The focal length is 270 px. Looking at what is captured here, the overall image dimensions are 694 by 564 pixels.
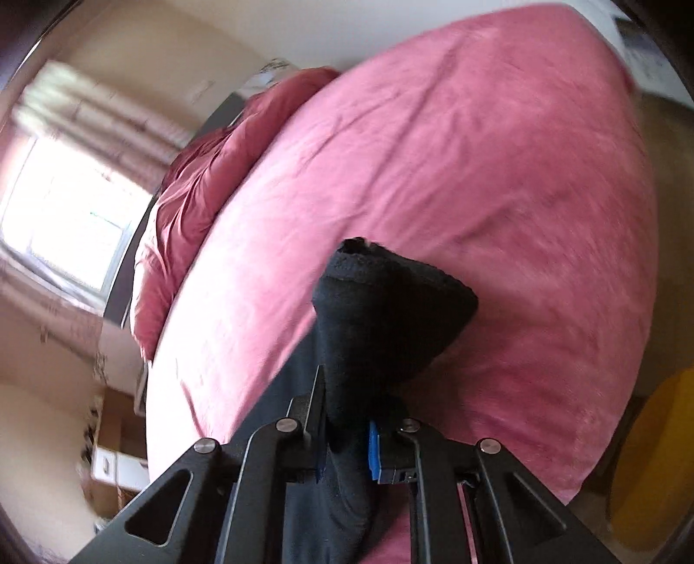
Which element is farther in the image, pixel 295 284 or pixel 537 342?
pixel 295 284

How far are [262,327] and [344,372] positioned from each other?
278 millimetres

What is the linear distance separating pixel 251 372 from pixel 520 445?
0.985ft

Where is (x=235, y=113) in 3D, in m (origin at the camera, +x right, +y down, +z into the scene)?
(-0.758, -1.334, 1.417)

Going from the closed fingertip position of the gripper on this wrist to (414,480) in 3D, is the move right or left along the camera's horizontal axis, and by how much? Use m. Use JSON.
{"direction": "right", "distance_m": 0.019}

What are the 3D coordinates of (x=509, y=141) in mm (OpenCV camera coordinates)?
(163, -158, 188)

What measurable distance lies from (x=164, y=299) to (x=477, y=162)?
116.2 centimetres

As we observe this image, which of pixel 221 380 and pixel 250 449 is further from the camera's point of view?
pixel 221 380

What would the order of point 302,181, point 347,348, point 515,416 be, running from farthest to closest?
point 302,181
point 515,416
point 347,348

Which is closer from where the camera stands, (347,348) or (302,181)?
(347,348)

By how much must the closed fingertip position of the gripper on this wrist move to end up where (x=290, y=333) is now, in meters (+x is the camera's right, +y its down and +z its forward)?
(-0.059, -0.003, 0.164)

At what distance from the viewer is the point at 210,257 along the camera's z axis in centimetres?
78.2

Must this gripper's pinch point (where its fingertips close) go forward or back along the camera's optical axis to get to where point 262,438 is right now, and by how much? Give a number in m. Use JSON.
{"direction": "back", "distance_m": 0.059}

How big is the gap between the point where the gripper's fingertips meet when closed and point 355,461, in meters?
0.043

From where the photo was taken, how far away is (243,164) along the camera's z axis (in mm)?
923

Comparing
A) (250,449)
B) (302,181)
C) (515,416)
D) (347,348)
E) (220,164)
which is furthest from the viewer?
(220,164)

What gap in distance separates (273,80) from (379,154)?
185.7 cm

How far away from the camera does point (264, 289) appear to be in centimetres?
38.5

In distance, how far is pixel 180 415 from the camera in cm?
46.6

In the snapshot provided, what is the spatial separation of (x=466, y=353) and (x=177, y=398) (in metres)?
0.623

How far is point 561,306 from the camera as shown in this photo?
0.121 metres

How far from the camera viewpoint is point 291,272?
349 mm

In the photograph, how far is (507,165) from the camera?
7.16 inches

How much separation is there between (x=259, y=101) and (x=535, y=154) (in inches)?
55.39

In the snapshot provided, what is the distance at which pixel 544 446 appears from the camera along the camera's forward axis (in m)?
0.098

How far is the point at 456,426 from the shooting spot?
0.140m

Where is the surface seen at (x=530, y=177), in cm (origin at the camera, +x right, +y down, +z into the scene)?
(15.3, -10.3, 16.1)
